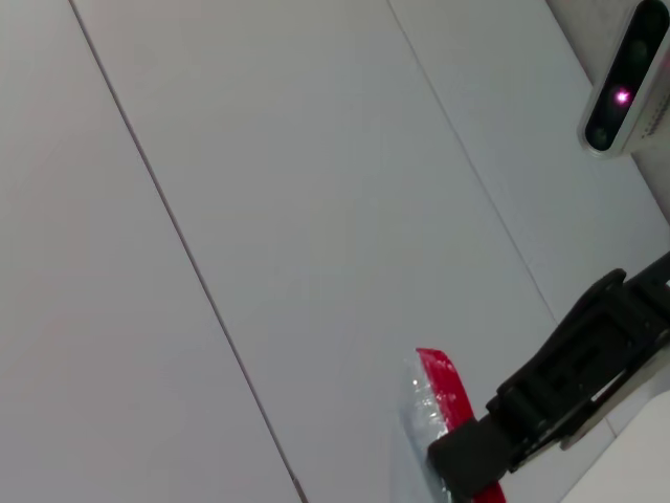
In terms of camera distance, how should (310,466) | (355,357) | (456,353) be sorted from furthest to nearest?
1. (456,353)
2. (355,357)
3. (310,466)

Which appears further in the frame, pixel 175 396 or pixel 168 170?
pixel 168 170

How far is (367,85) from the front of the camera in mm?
613

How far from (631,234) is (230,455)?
585 mm

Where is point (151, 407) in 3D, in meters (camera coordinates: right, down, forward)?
(-0.113, 0.098, 0.410)

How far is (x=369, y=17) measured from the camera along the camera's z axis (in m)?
0.642

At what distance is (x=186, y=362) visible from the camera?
0.432 meters

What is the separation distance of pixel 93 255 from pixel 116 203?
0.134 ft

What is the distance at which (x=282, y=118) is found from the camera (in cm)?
54.3

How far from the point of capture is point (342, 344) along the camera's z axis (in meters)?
0.508

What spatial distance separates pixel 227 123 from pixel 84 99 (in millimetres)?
109

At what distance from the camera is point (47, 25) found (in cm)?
45.1

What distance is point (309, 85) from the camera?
22.49 inches

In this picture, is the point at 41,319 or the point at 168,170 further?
the point at 168,170

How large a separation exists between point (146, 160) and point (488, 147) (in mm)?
378

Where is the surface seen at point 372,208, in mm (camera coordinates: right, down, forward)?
(39, -41, 569)

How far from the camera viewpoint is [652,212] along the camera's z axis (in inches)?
32.55

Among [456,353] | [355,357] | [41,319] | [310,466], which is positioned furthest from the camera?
[456,353]

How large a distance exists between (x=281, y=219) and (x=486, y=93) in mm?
328

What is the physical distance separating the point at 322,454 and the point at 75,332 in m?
0.194

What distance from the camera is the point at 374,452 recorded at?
49.3cm

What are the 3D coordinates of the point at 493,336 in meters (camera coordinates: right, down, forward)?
(0.156, 0.078, 0.604)

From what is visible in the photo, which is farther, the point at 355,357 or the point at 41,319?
the point at 355,357
